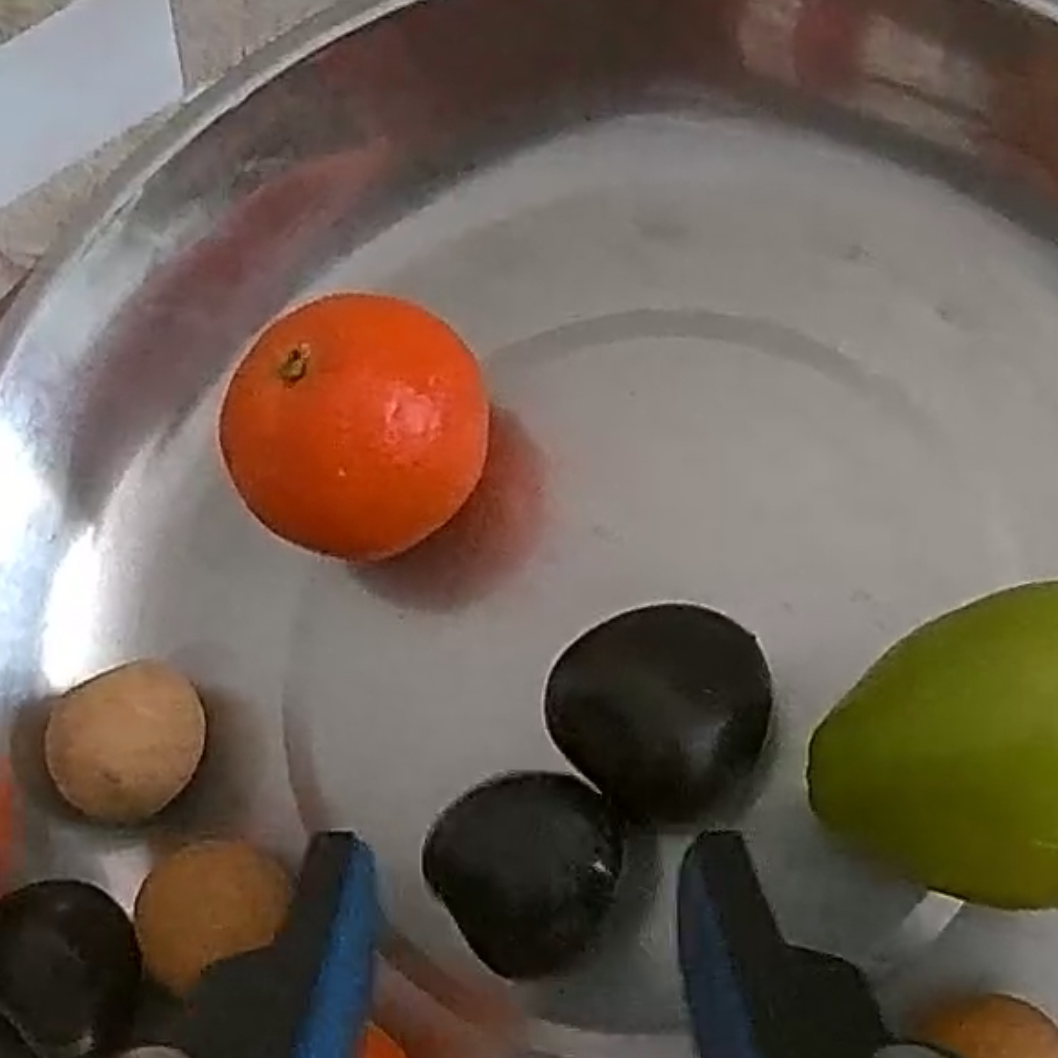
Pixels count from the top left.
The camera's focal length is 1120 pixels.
(1) If the camera pans steadily, which direction, left or right, makes the bagged green fruit at (x=1044, y=745) drop out of view soonest?
Solution: Left
(2) Suppose the tangerine at (x=354, y=424) stays put and the bagged green fruit at (x=1044, y=745) is blown away from it. Would the bagged green fruit at (x=1044, y=745) drift to the right in the photo?
Solution: Yes
(3) If the photo is cropped starting at the lower edge, would the tangerine at (x=354, y=424) be removed before the bagged green fruit at (x=1044, y=745)?
Solution: No
